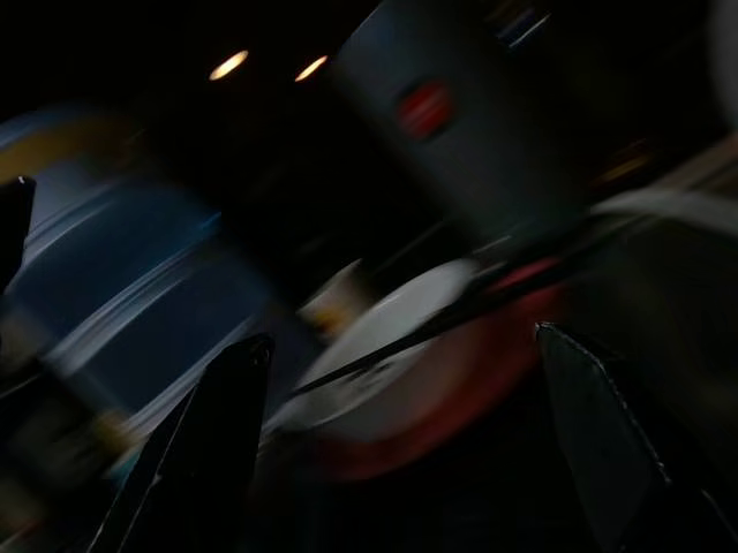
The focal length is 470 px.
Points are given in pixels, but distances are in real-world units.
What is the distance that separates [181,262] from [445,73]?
1.088ft

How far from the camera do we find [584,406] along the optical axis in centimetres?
8.6

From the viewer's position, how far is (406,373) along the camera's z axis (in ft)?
0.79

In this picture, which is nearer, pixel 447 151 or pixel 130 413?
pixel 447 151

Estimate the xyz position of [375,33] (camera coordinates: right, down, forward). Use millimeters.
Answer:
(3, -184, 369)

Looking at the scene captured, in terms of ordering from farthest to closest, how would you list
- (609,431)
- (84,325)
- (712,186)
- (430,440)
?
1. (84,325)
2. (712,186)
3. (430,440)
4. (609,431)

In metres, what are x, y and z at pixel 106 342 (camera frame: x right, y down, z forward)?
(-0.280, 0.082, 0.484)

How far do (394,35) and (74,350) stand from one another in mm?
449

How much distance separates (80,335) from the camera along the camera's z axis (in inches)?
19.01

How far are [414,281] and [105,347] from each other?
34.4 centimetres

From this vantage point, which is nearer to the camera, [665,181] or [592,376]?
[592,376]

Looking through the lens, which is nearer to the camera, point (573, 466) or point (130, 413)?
point (573, 466)

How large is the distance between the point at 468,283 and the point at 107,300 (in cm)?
39.8

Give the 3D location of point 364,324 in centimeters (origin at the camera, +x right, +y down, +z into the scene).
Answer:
(-0.6, 4.9, 38.1)

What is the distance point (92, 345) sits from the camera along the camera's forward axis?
484 mm

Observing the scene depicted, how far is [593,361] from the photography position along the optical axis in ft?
0.27

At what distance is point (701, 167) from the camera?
0.38m

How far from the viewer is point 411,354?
0.25 meters

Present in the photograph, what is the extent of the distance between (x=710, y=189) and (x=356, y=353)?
0.31 meters

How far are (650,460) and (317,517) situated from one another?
0.21 m

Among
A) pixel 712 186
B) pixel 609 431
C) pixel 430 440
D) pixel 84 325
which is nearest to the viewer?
pixel 609 431

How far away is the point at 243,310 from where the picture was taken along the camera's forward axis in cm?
52.9

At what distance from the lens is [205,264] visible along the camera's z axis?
518mm
